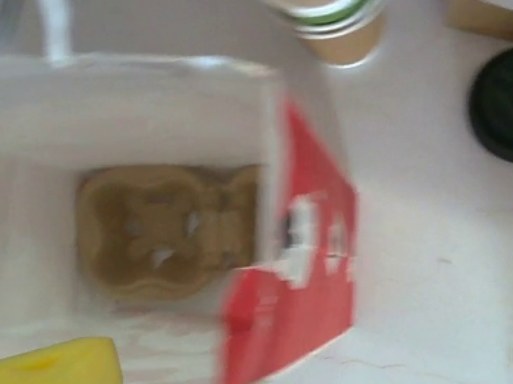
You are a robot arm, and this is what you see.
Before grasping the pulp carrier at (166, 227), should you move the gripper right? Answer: nope
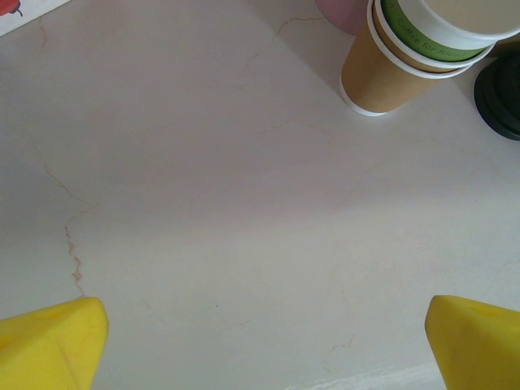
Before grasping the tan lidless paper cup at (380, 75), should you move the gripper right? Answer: yep
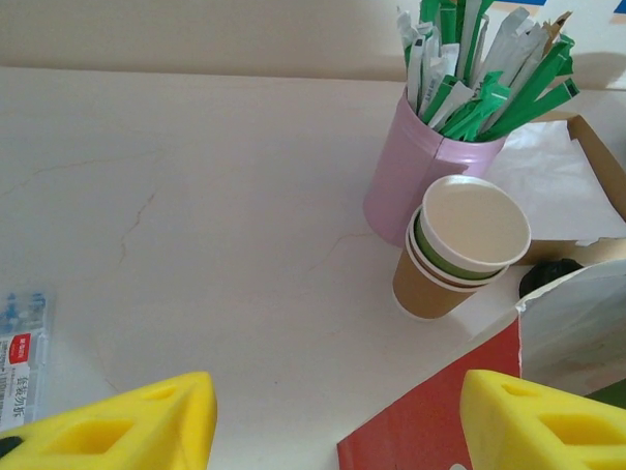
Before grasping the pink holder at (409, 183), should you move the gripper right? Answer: yep
